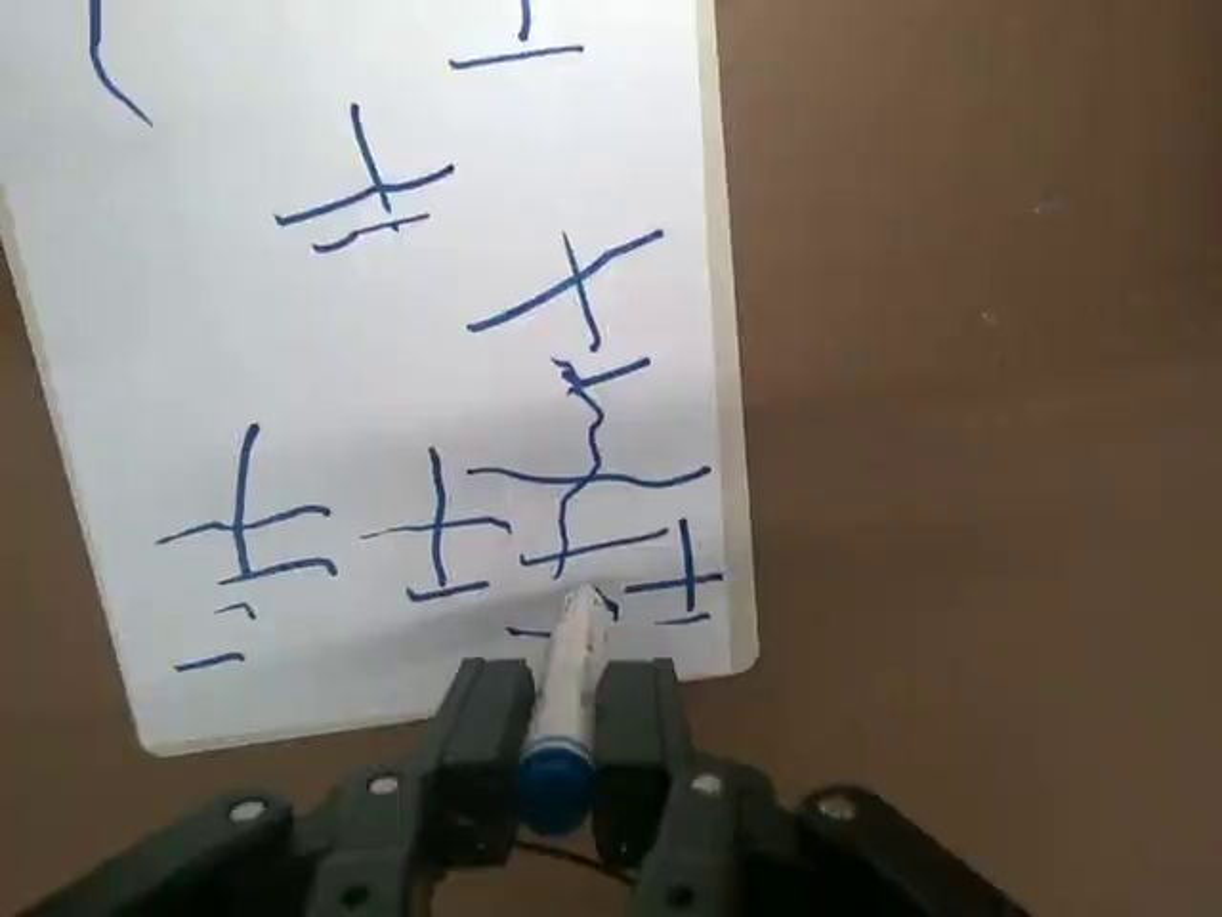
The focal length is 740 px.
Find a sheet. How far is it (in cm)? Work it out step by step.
Position in the image: (361, 285)
Edge pixels: (43, 381), (736, 331)
Span in pixels = √((736 - 43)² + (381 - 331)²) = 695 px
Actual span ≈ 22.3 cm
Depth = focal length × actual span / span in pixels = 740 × 22.3 / 695 = 23.7 cm
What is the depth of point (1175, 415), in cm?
27.3
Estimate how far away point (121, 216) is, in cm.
22.3
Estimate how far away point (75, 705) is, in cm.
25.5
